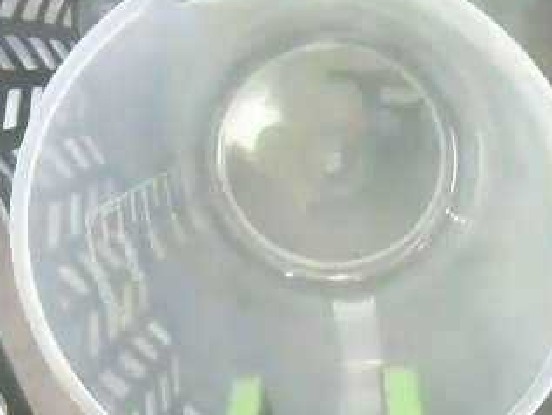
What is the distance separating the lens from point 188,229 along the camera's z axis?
173 millimetres

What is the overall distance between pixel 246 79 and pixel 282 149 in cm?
2.5

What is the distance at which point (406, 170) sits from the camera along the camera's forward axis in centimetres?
19.4

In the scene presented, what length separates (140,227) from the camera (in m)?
0.15

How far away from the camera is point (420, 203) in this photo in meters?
0.20

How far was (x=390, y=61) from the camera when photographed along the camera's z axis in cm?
18.6

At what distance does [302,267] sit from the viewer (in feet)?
0.67

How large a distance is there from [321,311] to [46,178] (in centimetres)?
10.3

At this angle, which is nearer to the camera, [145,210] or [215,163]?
[145,210]

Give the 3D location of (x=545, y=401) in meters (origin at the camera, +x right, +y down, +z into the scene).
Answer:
(0.101, 0.071, 0.212)

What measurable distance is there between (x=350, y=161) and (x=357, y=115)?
1.4cm

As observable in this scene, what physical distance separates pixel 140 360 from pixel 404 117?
0.364 ft

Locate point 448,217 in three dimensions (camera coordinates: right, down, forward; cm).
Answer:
(5.2, 0.3, 18.6)

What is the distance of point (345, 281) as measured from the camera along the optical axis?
0.20 metres

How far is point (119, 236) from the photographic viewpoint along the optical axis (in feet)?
0.44

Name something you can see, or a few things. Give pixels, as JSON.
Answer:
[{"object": "clear handled measuring beaker", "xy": [302, 199]}]
